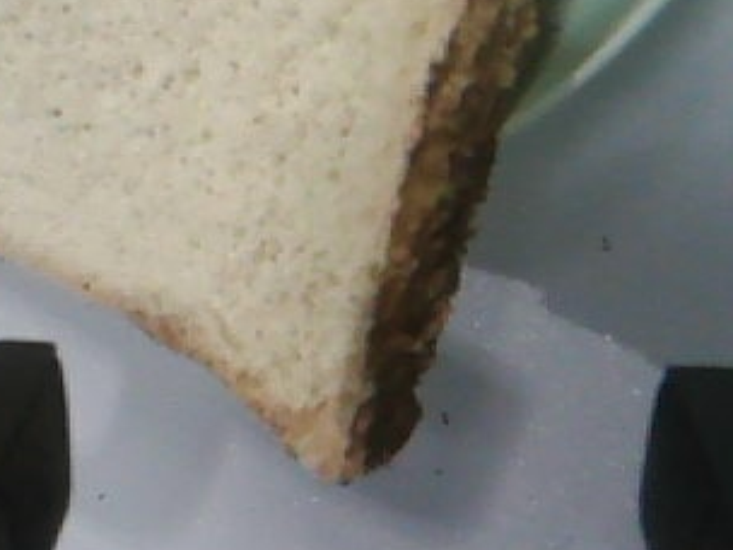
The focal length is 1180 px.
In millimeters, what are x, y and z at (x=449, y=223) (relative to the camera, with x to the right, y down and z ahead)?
(10, -6, 136)

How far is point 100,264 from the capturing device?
160 mm

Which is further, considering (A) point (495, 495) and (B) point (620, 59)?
(A) point (495, 495)

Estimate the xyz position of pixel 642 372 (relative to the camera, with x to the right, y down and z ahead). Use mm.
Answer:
(37, 13, 162)

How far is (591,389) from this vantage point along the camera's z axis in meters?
0.168

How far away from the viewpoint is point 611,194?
0.158 metres

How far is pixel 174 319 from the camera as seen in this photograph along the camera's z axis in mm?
152

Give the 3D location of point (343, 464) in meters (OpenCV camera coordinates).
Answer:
(-0.003, 0.021, 0.138)

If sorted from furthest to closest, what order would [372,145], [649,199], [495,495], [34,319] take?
[34,319]
[495,495]
[649,199]
[372,145]

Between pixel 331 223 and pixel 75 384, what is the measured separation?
12.2cm

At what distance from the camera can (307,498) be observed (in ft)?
0.687

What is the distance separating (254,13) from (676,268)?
2.50 inches

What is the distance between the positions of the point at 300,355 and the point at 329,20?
40mm

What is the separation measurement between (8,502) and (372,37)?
66 mm

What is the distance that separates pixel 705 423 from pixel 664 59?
0.202 feet

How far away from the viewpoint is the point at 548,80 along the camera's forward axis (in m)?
0.149

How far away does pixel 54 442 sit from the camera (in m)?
0.105

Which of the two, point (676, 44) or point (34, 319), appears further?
point (34, 319)

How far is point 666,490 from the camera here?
0.108 m

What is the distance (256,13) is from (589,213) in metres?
0.053

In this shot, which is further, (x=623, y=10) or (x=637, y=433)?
(x=637, y=433)

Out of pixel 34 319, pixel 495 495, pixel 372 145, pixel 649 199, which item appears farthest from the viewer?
pixel 34 319

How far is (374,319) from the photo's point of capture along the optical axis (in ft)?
0.442
